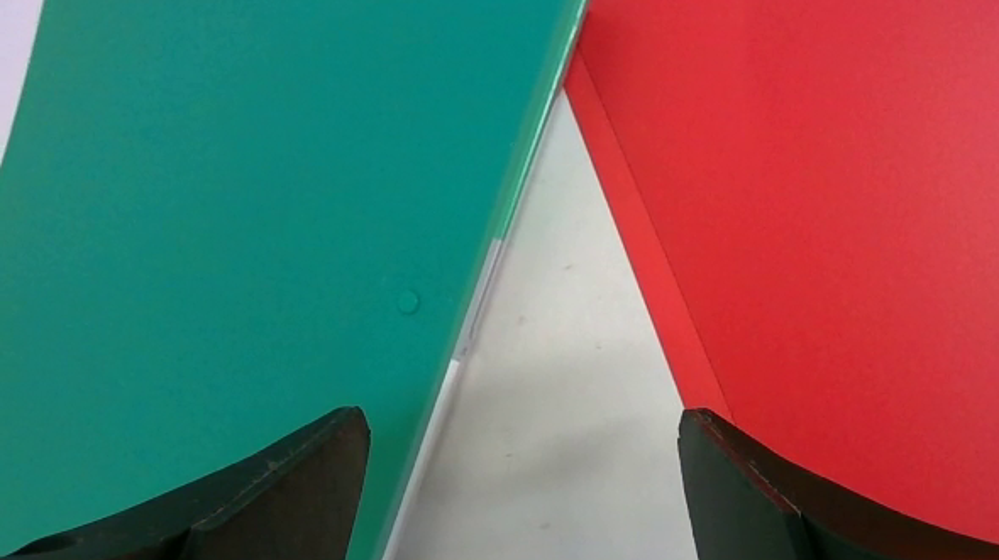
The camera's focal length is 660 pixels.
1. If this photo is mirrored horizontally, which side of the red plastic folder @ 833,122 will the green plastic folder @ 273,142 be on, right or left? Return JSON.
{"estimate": "right"}
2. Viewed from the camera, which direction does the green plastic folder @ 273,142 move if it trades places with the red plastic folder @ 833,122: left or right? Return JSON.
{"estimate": "right"}
